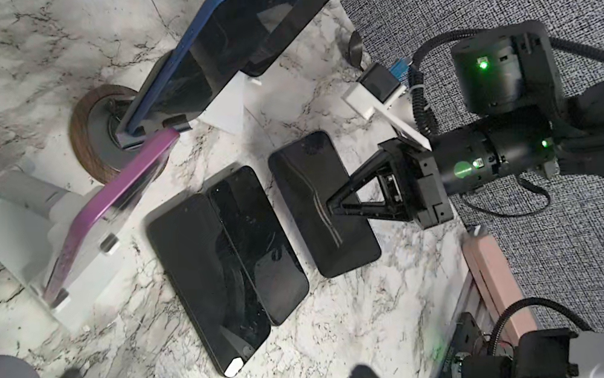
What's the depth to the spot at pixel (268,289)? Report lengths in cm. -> The depth is 41.5 centimeters.
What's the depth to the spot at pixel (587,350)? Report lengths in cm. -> The depth is 51.9 centimeters.
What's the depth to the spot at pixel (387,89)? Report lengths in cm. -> The depth is 40.7 centimeters.
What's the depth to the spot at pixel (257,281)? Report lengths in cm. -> The depth is 40.6 centimeters.
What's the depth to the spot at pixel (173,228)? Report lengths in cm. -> The depth is 35.0 centimeters.
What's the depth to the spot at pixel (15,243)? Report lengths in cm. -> The depth is 25.1 centimeters.
